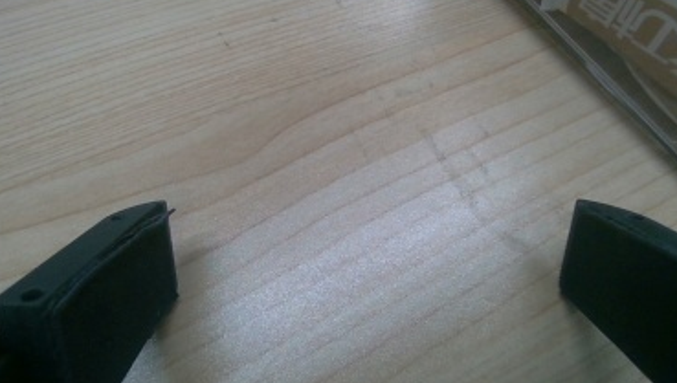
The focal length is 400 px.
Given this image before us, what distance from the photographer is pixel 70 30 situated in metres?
0.14

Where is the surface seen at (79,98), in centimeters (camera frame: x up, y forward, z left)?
(3.0, 12.4, 8.3)

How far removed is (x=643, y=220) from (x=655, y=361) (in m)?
0.02

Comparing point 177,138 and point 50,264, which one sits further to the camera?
point 177,138

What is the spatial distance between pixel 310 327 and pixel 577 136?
0.10 m

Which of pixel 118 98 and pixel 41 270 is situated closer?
pixel 41 270

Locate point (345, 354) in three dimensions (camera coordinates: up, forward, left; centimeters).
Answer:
(-4.0, 9.8, -0.2)

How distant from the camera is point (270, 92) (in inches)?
5.03

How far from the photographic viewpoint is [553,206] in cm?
11.6

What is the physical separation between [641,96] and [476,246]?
7.4 centimetres

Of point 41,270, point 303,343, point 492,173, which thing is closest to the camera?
point 41,270

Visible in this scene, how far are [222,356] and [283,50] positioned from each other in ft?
0.32

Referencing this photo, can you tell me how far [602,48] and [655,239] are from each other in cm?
9.3

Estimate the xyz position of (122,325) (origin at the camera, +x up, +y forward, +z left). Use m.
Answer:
(-0.023, 0.067, 0.038)

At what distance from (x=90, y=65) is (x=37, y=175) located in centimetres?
4.1

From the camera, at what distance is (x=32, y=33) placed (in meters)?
0.13

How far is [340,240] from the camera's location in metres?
0.11

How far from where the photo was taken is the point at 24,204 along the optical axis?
110 mm

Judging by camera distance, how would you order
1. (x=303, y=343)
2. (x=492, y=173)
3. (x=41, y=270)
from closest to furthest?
(x=41, y=270)
(x=303, y=343)
(x=492, y=173)

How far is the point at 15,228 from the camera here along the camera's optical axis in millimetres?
107

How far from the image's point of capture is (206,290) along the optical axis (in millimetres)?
102

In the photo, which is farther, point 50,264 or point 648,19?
point 648,19

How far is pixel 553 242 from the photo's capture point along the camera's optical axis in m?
0.11
